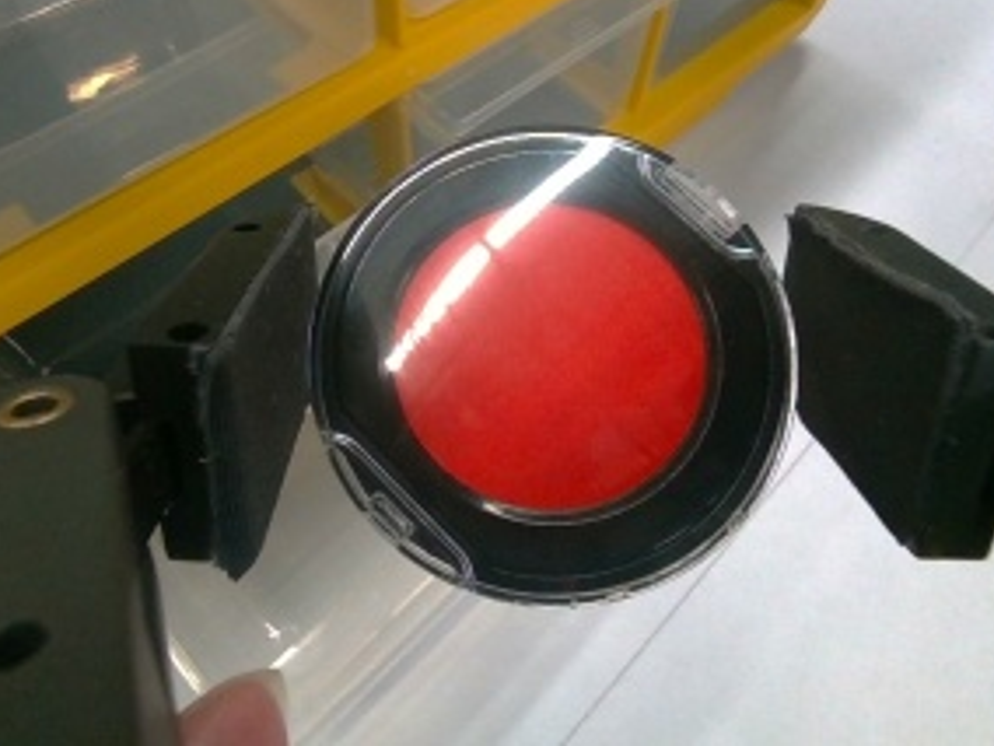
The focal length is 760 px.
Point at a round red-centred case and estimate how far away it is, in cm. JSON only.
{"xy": [554, 344], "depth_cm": 8.8}
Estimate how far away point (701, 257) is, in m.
0.09
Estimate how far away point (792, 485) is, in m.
0.26
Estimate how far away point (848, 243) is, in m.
0.10
